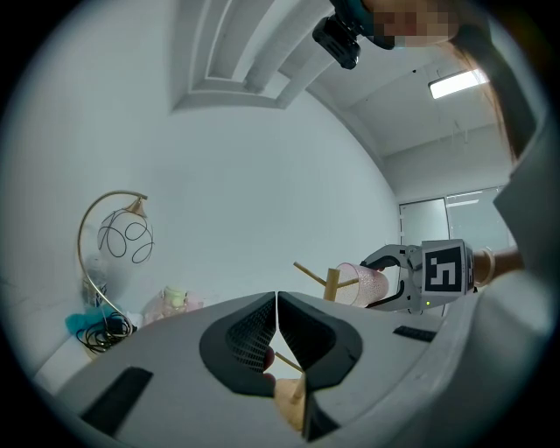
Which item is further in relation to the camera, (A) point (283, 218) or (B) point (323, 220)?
(B) point (323, 220)

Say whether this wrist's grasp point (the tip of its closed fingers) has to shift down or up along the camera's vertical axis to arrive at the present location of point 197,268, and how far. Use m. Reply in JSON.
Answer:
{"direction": "down", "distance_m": 0.100}

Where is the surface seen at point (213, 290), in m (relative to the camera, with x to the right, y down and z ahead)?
(-0.248, 0.241, 0.427)

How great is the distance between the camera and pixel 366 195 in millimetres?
1206

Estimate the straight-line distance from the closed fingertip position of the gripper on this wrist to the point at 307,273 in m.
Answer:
0.125

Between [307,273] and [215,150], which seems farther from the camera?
[215,150]

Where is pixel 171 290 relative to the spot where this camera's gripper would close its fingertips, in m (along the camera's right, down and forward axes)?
(-0.321, 0.138, 0.183)

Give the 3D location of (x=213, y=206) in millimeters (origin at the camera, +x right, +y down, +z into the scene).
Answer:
(-252, -67, 461)

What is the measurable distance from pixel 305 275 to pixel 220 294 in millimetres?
427

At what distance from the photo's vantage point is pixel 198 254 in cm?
41.6

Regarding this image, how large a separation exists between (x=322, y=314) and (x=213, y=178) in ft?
1.791

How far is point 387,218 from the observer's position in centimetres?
158.1

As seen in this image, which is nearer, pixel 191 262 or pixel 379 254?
pixel 379 254

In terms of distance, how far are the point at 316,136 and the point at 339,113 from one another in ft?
4.293

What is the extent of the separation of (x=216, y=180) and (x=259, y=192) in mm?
187

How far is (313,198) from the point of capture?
29.67 inches

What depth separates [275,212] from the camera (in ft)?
1.984

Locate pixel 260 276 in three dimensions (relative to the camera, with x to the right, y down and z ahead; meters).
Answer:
(-0.085, 0.218, 0.534)

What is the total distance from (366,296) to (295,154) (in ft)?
2.477

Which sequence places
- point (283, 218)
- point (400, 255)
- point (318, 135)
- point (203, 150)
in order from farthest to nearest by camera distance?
point (318, 135) → point (283, 218) → point (203, 150) → point (400, 255)

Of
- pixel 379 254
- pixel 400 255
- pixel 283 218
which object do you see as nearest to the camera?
pixel 400 255

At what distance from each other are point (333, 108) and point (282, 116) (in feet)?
4.654

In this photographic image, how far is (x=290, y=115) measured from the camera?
0.737 meters

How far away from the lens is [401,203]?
6.873ft

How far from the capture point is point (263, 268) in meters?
0.547

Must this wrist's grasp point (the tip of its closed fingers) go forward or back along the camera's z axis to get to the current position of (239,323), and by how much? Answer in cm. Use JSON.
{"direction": "back", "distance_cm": 5.3}

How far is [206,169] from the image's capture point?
0.455 m
